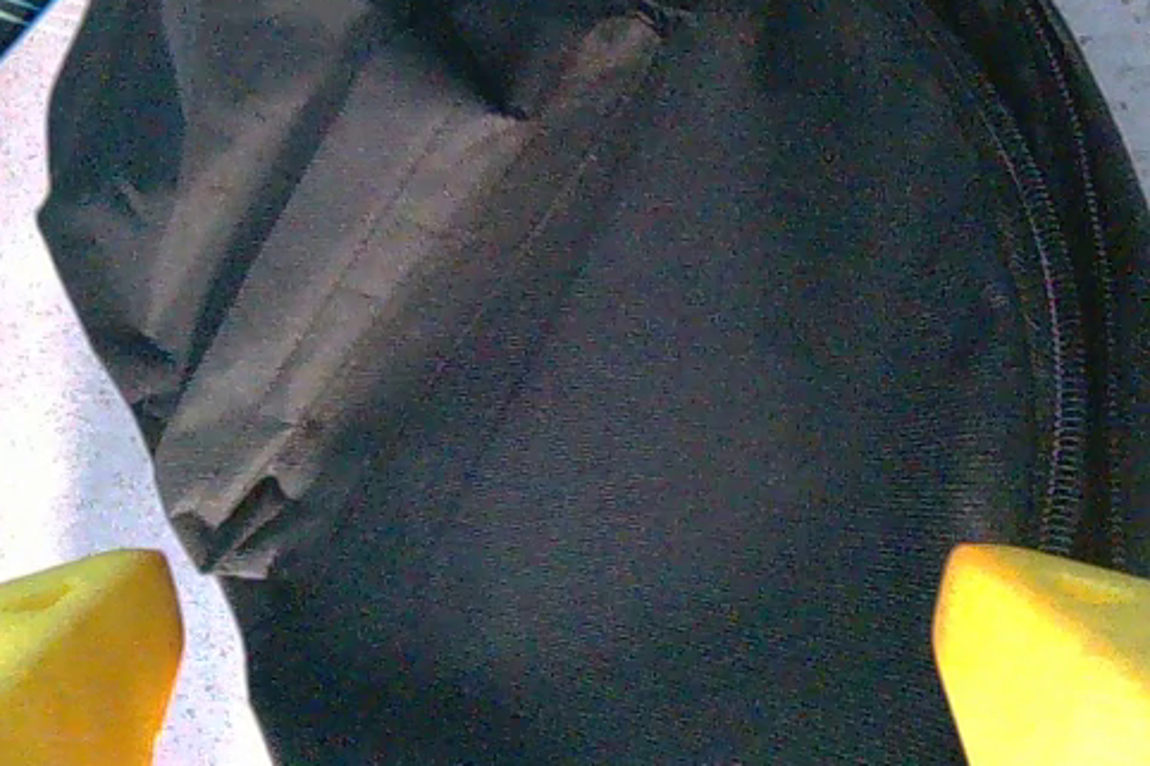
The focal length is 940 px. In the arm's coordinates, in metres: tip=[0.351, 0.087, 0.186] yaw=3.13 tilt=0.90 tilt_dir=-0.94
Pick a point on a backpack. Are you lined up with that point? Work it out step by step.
Backpack: at (731, 385)
Going straight down, the gripper lands at: (926, 520)
Error right in the image ~ -0.042 m
Error up in the image ~ 0.030 m
Image right, in the arm's axes = (cos(yaw), sin(yaw)) = (cos(3.13), sin(3.13)) = (-1.000, 0.012)
Image up, in the arm's axes = (-sin(yaw), cos(yaw)) = (-0.012, -1.000)
Move = error right * image right + error up * image up = -0.042 * (-1.000, 0.012) + 0.030 * (-0.012, -1.000) = (0.042, -0.031) m
Target = tip + move = (0.351, 0.087) + (0.042, -0.031) = (0.393, 0.056) m
Distance to move = sqrt(0.042**2 + (-0.031)**2) = 0.052 m
Lined up (within 0.02 m)? 0.052 >= 0.02, so no
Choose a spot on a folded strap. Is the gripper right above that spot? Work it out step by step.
Folded strap: at (397, 266)
Going straight down, the gripper lands at: (926, 520)
Error right in the image ~ -0.131 m
Error up in the image ~ 0.066 m
Image right, in the arm's axes = (cos(yaw), sin(yaw)) = (cos(3.13), sin(3.13)) = (-1.000, 0.012)
Image up, in the arm's axes = (-sin(yaw), cos(yaw)) = (-0.012, -1.000)
Move = error right * image right + error up * image up = -0.131 * (-1.000, 0.012) + 0.066 * (-0.012, -1.000) = (0.130, -0.068) m
Target = tip + move = (0.351, 0.087) + (0.130, -0.068) = (0.481, 0.019) m
Distance to move = sqrt(0.130**2 + (-0.068)**2) = 0.147 m
Lined up (within 0.02 m)? 0.147 >= 0.02, so no
